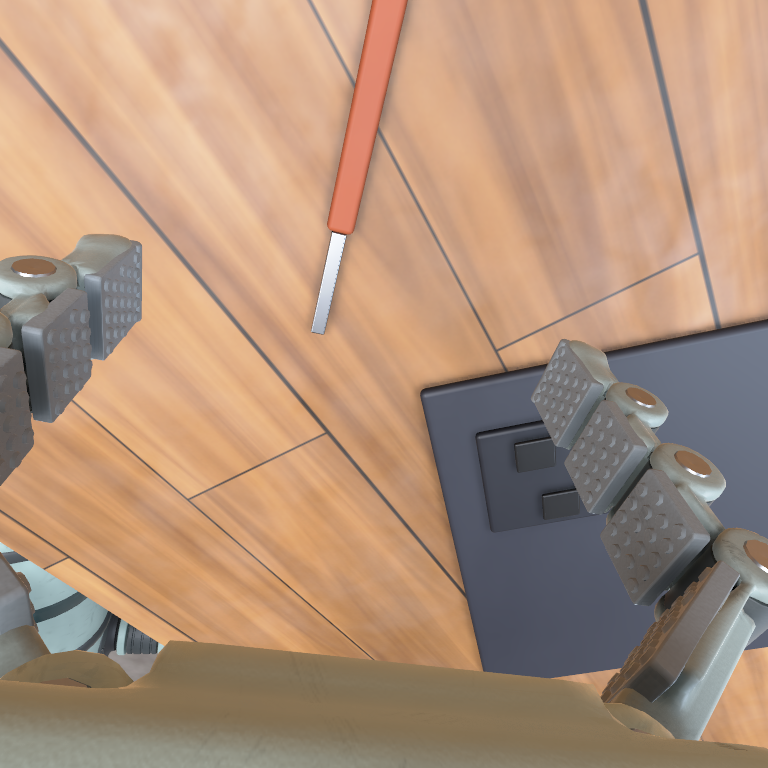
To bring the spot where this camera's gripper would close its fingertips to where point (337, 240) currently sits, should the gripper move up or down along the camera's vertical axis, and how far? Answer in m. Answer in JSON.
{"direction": "up", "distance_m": 0.057}

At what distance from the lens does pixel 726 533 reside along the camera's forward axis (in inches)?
3.76

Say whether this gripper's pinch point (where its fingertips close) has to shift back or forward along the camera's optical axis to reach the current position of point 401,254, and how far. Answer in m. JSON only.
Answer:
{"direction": "forward", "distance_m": 0.129}

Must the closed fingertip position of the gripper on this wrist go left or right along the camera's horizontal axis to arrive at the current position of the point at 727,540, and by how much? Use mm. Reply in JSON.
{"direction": "right", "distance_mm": 69}

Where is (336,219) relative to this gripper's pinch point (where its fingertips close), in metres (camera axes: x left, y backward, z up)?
(0.016, -0.111, 0.066)

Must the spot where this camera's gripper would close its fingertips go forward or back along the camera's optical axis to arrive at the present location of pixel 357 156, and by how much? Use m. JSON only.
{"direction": "forward", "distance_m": 0.095}

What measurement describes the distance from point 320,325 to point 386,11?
0.487 feet

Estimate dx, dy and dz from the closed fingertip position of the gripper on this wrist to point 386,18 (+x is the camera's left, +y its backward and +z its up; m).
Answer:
(-0.009, -0.065, 0.133)

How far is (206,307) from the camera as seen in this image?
0.954 feet

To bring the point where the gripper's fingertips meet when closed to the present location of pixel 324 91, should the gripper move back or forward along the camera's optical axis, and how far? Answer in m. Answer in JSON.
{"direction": "forward", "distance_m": 0.085}

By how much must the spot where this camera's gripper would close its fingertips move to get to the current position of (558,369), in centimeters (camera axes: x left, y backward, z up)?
(-5.8, -0.2, -1.2)

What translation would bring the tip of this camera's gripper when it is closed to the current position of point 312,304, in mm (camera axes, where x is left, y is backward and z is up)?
(32, -143, 28)

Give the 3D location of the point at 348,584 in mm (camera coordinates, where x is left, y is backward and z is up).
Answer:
(30, -438, -168)

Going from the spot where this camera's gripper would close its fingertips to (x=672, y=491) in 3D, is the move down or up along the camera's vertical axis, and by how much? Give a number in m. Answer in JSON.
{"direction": "down", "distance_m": 0.037}

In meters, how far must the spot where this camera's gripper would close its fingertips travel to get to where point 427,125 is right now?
0.143

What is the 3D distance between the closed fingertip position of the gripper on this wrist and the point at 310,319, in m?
0.154

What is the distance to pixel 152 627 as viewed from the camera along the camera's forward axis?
0.464 meters

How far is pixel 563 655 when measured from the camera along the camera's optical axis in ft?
1.641
